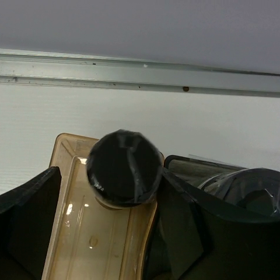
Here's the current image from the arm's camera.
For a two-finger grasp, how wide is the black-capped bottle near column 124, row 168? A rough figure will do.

About 41 mm.

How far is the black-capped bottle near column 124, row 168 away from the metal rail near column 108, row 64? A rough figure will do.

About 181 mm.

